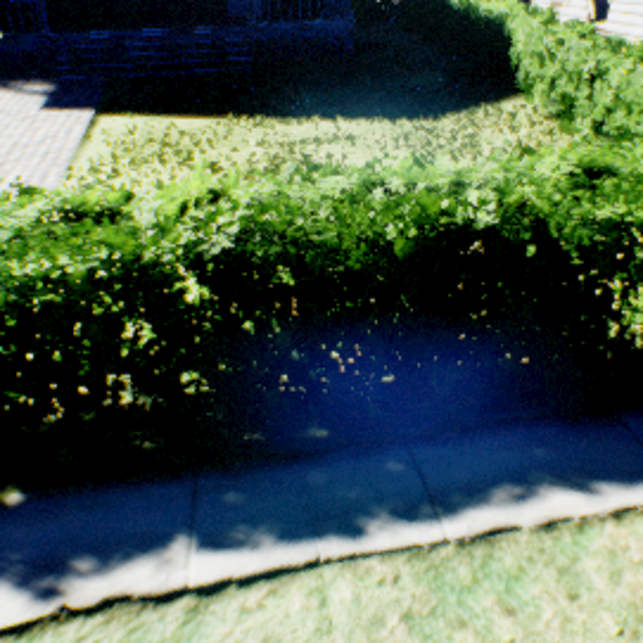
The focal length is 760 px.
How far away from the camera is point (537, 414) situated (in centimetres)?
636

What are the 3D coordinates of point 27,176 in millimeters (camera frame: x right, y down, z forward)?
(-4622, -2384, 12387)

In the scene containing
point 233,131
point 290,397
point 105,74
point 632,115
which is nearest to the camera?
point 290,397

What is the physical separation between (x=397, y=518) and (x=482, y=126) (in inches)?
434

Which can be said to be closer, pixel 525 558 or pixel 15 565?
pixel 525 558

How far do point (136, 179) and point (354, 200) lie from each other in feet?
21.6

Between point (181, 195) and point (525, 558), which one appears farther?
point (181, 195)

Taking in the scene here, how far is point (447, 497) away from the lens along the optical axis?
555cm

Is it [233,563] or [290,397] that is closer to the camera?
[233,563]

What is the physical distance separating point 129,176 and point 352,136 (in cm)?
419

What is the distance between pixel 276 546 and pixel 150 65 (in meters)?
15.2

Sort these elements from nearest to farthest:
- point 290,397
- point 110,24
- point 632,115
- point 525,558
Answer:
point 525,558
point 290,397
point 632,115
point 110,24

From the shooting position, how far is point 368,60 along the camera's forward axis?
19.6 meters

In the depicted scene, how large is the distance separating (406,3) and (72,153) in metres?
16.4

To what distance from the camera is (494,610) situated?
4605 mm

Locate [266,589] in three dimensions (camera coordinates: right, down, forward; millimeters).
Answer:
(-307, 1618, 4931)

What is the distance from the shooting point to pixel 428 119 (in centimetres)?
1521

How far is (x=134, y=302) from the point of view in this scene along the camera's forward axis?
5.71 m

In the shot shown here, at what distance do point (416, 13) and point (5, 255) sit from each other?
864 inches

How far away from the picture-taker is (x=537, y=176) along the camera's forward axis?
6.18 meters

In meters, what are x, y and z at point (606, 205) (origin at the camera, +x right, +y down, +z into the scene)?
(2.34, -0.97, 5.94)

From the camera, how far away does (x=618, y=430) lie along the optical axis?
608cm

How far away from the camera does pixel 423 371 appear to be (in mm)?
6132
